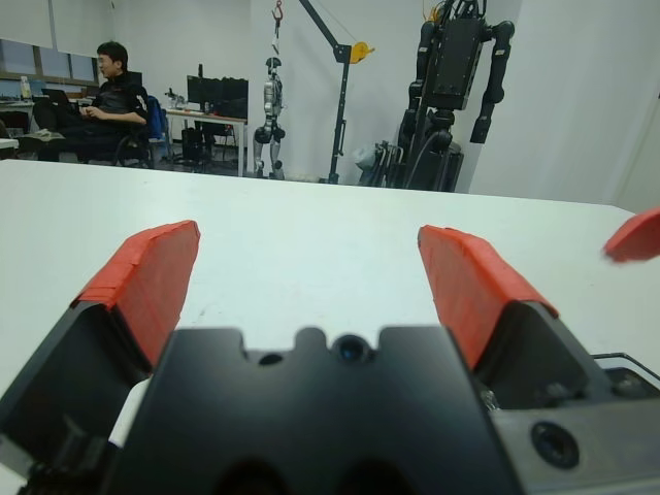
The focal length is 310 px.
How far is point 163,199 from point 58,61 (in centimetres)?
432.6

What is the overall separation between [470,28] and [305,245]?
176.9 cm

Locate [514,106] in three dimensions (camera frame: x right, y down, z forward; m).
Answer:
(1.530, -1.163, 2.330)

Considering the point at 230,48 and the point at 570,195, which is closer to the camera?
the point at 570,195

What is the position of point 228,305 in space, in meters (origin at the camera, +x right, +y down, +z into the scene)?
(-0.065, 0.035, 0.241)

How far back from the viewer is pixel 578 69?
85.86 inches

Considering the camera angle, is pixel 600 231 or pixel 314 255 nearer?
pixel 314 255

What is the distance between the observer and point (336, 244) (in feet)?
1.25

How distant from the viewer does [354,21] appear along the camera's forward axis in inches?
109.62

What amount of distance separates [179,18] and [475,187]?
3.64m

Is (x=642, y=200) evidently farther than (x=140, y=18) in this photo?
No

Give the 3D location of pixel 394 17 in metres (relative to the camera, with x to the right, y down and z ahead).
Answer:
(0.734, -2.160, 2.732)

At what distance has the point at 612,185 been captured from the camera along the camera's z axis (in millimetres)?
2445

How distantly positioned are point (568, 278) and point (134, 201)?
1.899 feet

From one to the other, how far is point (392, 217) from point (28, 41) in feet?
14.76

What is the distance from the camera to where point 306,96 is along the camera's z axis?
10.066 ft

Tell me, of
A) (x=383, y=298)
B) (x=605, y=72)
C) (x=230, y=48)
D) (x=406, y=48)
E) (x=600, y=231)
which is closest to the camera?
(x=383, y=298)

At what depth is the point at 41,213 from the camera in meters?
0.39

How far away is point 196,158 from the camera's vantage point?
3724 mm

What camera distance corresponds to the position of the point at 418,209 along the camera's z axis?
58.5 centimetres

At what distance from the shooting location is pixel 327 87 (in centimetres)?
301.2

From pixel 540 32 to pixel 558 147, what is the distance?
0.84 m

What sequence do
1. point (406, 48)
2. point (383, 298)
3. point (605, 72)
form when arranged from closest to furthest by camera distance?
1. point (383, 298)
2. point (605, 72)
3. point (406, 48)
